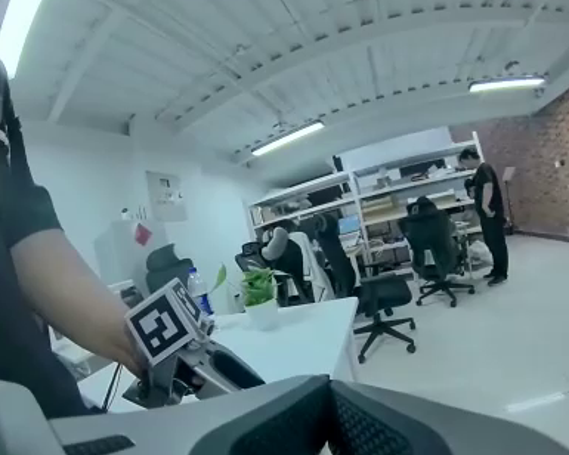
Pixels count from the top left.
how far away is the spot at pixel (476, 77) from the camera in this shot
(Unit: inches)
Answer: 95 inches
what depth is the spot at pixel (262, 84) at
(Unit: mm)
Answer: 2437 millimeters
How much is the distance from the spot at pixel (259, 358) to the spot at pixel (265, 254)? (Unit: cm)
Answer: 143 centimeters
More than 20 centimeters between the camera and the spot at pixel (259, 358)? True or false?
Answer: true
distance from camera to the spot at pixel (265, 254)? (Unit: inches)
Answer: 75 inches
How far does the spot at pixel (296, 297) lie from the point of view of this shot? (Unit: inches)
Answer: 76 inches
